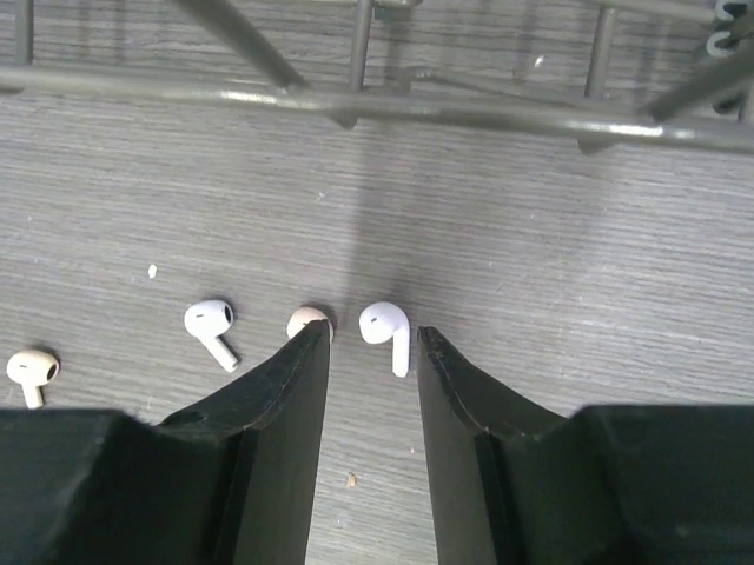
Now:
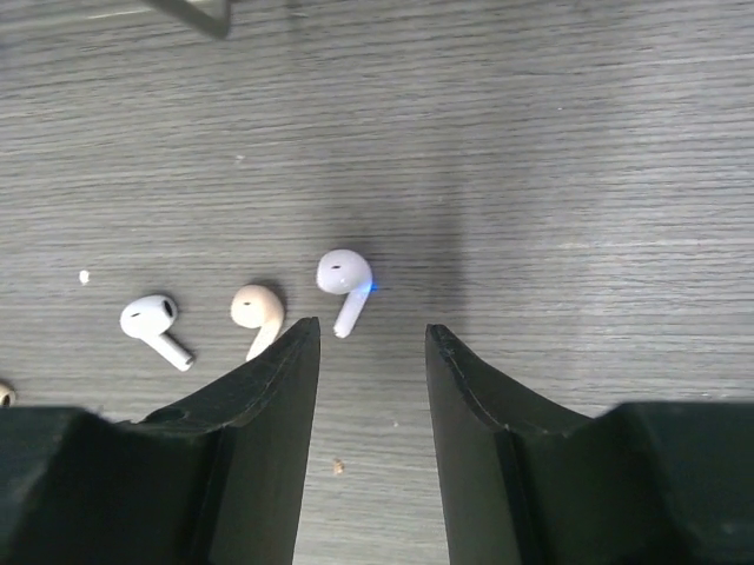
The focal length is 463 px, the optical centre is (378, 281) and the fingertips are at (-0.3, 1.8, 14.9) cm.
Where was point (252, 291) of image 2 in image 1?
[309, 312]
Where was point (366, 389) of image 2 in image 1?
[392, 415]
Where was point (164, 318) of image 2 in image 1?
[224, 323]
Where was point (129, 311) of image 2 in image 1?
[193, 311]
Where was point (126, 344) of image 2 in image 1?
[178, 338]
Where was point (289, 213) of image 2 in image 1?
[355, 251]
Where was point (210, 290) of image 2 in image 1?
[268, 304]
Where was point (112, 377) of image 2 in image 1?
[158, 365]
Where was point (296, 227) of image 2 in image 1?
[359, 264]
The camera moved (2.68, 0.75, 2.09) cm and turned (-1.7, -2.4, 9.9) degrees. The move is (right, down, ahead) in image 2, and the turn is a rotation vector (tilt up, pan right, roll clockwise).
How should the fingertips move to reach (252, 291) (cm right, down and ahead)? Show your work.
Match in image 1: (309, 312)
Lens distortion: small
Corrected for the turn = (309, 312) rotated by (1.7, 2.4, -9.9) degrees = (334, 308)
Parallax in x = 334 − 252 = 82 px
Pixels from centre = 334 − 378 = -44 px
Depth = (focal length × move right − pixels from centre × move ahead) ÷ parallax = (463 × 2.68 − (-44) × 2.09) ÷ 82 = (1240.84 − (-91.96)) ÷ 82 = 1332.8 ÷ 82 = 16.3 cm
Right of the camera = (x − centre x) × depth ÷ focal length = (252 − 378) × 16.3 ÷ 463 = -4.4 cm
Down from the camera = (y − centre y) × depth ÷ focal length = (291 − 281) × 16.3 ÷ 463 = 0.4 cm
From the fingertips = (right, down, depth) − fingertips = (-4.4, 0.4, 16.3) − (-0.3, 1.8, 14.9) = (-4.1, -1.4, 1.4) cm
Is that point where the fingertips would close? no
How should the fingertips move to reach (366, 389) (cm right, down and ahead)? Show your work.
Match in image 1: (392, 415)
Lens distortion: small
Corrected for the turn = (392, 415) rotated by (1.7, 2.4, -9.9) degrees = (433, 395)
Parallax in x = 433 − 366 = 67 px
Pixels from centre = 433 − 378 = 55 px
Depth = (focal length × move right − pixels from centre × move ahead) ÷ parallax = (463 × 2.68 − 55 × 2.09) ÷ 67 = (1240.84 − 114.95) ÷ 67 = 1125.89 ÷ 67 = 16.8 cm
Right of the camera = (x − centre x) × depth ÷ focal length = (366 − 378) × 16.8 ÷ 463 = -0.4 cm
Down from the camera = (y − centre y) × depth ÷ focal length = (389 − 281) × 16.8 ÷ 463 = 3.9 cm
From the fingertips = (right, down, depth) − fingertips = (-0.4, 3.9, 16.8) − (-0.3, 1.8, 14.9) = (-0.1, 2.1, 1.9) cm
Is that point where the fingertips would close? no
